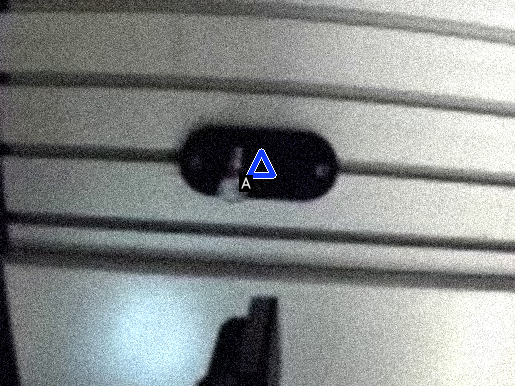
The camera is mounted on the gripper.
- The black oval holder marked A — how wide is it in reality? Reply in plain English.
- I'd say 1.9 in.
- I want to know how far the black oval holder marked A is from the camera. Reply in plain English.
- Roughly 16.5 in from the viewpoint.
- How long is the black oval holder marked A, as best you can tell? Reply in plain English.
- About 4.1 in.
